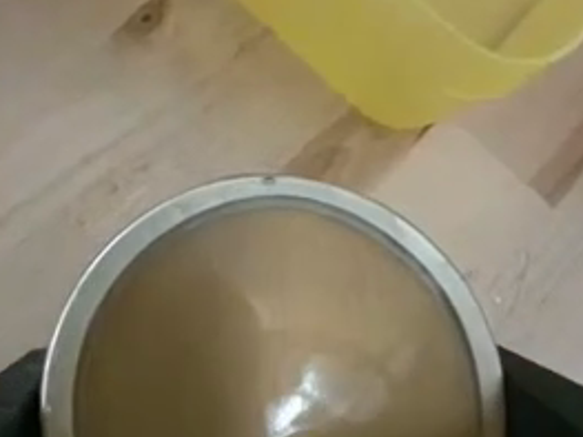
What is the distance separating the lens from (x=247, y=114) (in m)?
0.215

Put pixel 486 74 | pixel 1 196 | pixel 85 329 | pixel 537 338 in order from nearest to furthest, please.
1. pixel 85 329
2. pixel 486 74
3. pixel 1 196
4. pixel 537 338

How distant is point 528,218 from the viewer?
0.746ft

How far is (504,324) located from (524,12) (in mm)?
100

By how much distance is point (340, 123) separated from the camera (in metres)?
0.221

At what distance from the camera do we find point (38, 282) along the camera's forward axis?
7.49 inches

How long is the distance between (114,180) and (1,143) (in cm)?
3.4

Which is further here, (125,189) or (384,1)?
(125,189)

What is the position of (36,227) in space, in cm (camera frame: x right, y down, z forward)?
(-7.1, 0.2, 19.3)

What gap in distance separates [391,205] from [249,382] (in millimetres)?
136

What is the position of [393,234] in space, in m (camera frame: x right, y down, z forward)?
(0.013, 0.002, 0.097)

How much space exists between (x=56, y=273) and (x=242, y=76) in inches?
3.16

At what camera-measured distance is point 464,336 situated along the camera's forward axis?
0.315 feet

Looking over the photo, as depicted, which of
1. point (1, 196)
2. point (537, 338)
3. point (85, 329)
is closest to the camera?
point (85, 329)

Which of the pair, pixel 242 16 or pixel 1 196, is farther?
pixel 242 16

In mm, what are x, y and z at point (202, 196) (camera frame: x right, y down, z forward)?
(-12, -3, 93)

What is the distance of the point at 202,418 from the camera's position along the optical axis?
0.285 feet

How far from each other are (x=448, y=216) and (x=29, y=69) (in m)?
0.131

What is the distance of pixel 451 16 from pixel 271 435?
0.180 m

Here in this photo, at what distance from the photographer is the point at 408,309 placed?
0.311 ft

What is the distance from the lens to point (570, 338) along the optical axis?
22.3 cm

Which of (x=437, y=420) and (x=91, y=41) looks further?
(x=91, y=41)

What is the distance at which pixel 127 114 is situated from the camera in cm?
20.7
